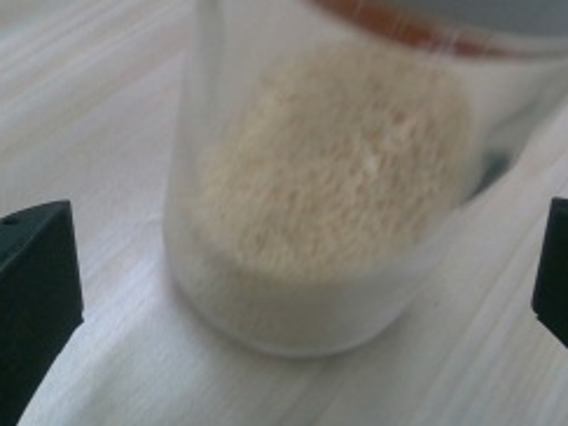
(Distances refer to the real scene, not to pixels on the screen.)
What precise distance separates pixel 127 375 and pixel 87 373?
1.1cm

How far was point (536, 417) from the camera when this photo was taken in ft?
0.536

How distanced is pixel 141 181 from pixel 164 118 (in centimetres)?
3.0

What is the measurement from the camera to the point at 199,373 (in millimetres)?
150

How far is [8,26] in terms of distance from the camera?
19.9cm

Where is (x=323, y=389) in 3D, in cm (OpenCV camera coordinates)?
(1.2, 5.2, 15.5)

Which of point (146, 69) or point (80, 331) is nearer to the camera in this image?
point (80, 331)

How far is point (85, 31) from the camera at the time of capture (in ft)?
0.677

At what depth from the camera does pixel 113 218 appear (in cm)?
16.8

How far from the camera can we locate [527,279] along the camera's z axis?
18.8 cm

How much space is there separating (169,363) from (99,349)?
21mm

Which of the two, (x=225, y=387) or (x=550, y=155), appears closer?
(x=225, y=387)

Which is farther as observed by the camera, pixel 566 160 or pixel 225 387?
pixel 566 160

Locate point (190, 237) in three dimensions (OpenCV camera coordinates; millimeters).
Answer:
(-26, 7, 142)

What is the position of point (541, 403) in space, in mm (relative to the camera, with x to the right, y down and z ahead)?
(81, 60, 166)

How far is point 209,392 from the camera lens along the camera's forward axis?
14.8cm

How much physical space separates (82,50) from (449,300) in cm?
17.1

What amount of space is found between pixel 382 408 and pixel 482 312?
0.051 meters

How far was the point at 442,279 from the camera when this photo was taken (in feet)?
0.596

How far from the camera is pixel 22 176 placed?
0.552 feet
